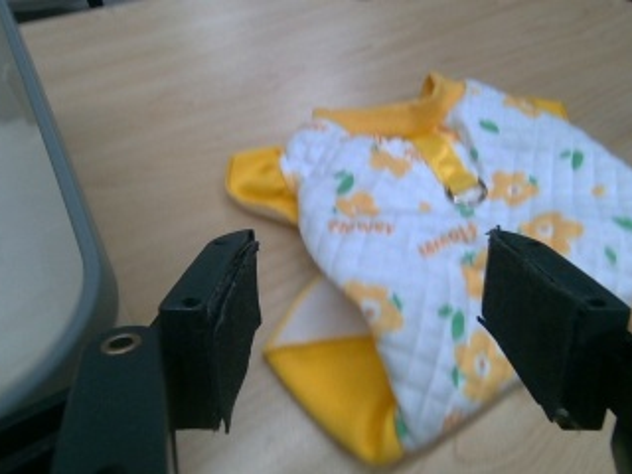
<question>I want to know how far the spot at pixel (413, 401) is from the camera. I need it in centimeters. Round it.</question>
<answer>around 16 cm</answer>
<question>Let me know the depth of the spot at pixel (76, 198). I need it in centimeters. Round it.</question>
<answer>around 14 cm</answer>
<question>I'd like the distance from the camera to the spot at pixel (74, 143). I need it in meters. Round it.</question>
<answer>around 0.29 m</answer>
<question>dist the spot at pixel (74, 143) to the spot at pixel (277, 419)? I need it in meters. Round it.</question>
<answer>around 0.23 m</answer>
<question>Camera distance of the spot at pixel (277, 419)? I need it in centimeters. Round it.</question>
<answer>around 18 cm</answer>
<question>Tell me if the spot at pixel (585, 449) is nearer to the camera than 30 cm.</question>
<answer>yes</answer>
